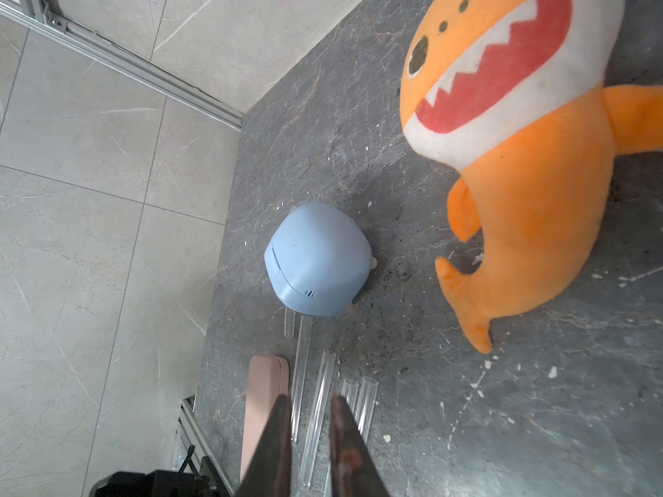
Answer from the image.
the spot at 369,104 further than 80 centimetres from cam
Reply YES or NO.
NO

How far back from the lens is the spot at 402,371? Use cm. No need to be exact. Tell me briefly.
The spot at 402,371 is at a depth of 26 centimetres.

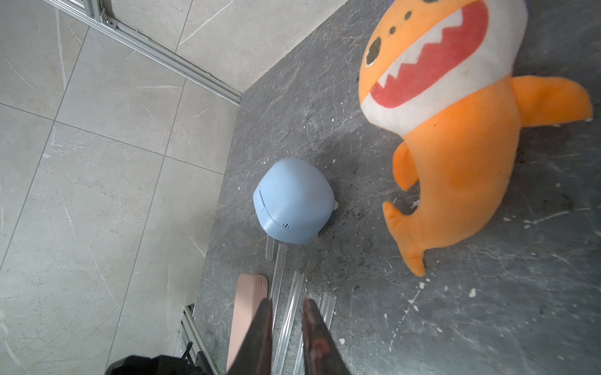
the spot at 327,319 further than 16 centimetres from cam
Reply YES or NO.
YES

How far back from the lens is the spot at 453,119? Use cm. No need to be exact. Tell me briefly.
The spot at 453,119 is at a depth of 15 centimetres.

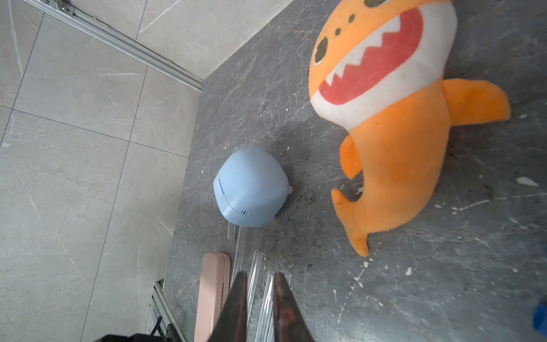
the spot at 332,178 further than 10 centimetres from cam
Reply YES or NO.
YES

How far back from the lens is the spot at 46,193? Use cm. No need to be exact. Tell me briefly.
The spot at 46,193 is at a depth of 51 centimetres.

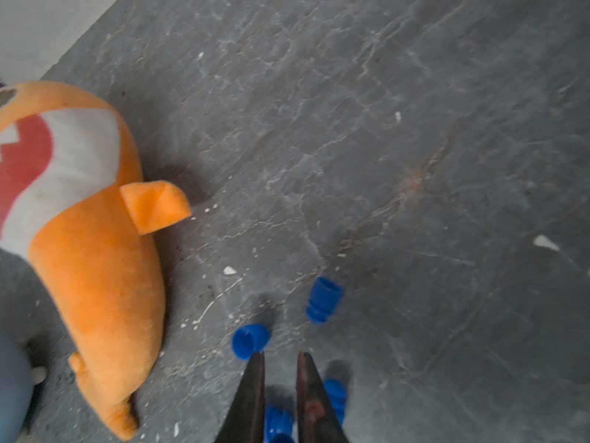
the spot at 382,78 further than 26 centimetres from cam
Reply YES or NO.
NO

How far back from the lens is the spot at 517,196? Use cm. No need to be exact. Tell me briefly.
The spot at 517,196 is at a depth of 12 centimetres.

